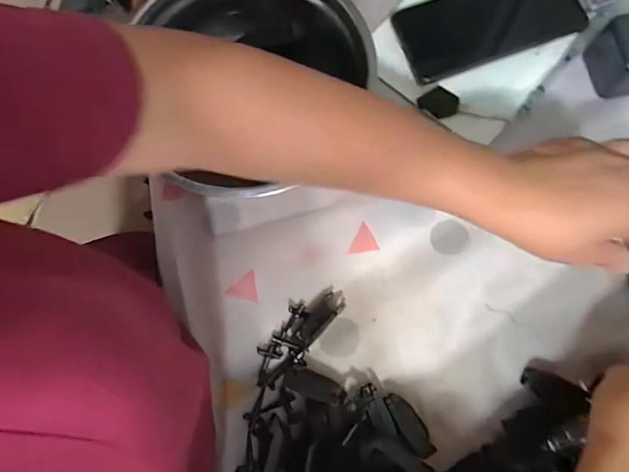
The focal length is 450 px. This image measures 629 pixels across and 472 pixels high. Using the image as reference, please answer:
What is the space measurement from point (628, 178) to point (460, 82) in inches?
7.32

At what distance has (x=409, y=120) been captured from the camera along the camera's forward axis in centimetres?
25.4

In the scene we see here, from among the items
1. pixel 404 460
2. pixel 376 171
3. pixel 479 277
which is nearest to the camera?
pixel 376 171

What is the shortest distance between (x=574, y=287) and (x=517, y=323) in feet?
0.18

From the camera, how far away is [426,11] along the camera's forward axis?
1.330 ft

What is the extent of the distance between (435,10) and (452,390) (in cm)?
33.4

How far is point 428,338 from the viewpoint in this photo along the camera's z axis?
0.36 metres

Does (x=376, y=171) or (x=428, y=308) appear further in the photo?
(x=428, y=308)

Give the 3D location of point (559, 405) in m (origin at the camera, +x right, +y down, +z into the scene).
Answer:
(0.186, 0.128, 0.332)

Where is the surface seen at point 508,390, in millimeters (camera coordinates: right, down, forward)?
(152, 121, 347)

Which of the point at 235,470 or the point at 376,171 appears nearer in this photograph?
the point at 376,171

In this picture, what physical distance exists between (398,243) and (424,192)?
0.404 feet

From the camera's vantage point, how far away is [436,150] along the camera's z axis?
0.809 ft

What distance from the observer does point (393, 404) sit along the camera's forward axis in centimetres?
33.9

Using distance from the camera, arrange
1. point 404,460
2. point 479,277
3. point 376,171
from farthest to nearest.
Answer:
point 479,277 > point 404,460 > point 376,171

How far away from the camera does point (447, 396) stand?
35.0cm

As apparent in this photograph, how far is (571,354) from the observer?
346 millimetres

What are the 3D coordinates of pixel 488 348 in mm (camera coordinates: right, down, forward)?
(141, 90, 357)

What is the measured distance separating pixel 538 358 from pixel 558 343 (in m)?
0.02

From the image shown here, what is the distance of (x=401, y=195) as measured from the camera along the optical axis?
258 mm

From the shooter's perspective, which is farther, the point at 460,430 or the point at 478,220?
the point at 460,430

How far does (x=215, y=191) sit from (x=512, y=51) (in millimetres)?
290

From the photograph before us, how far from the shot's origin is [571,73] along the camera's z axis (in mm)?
389
